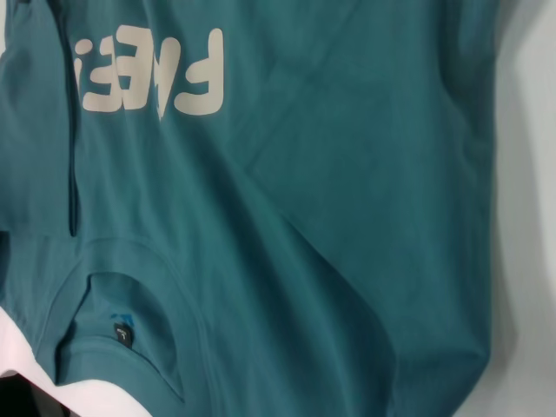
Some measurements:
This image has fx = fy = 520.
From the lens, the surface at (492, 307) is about 19 cm away.
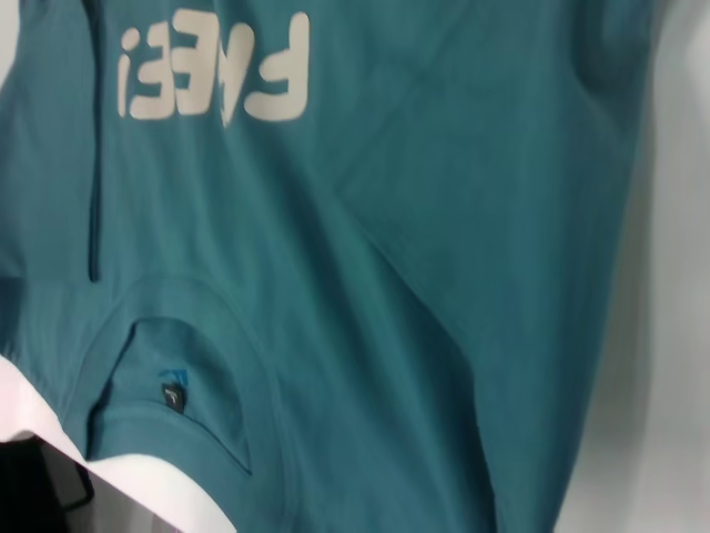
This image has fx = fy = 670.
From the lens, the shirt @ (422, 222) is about 25 cm away.
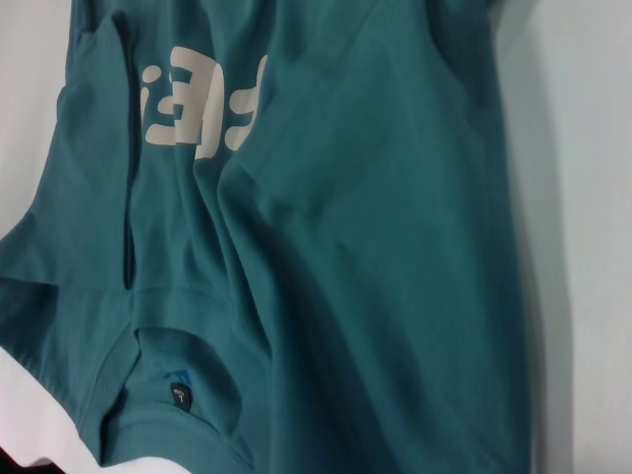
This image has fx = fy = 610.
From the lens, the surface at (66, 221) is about 45 cm away.
